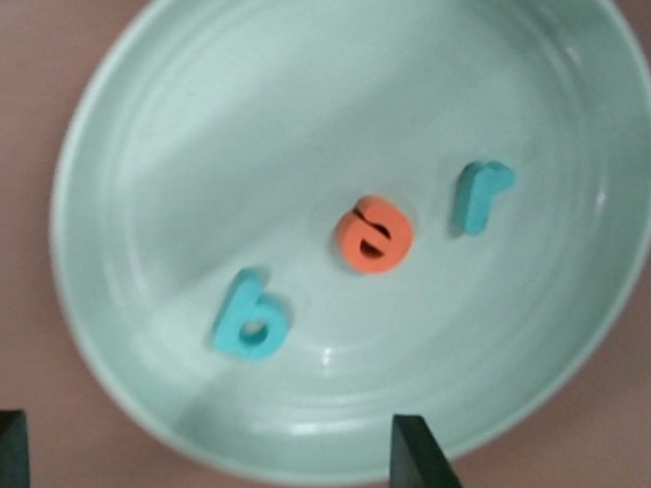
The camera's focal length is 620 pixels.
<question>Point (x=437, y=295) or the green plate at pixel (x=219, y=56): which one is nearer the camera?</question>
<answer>The green plate at pixel (x=219, y=56)</answer>
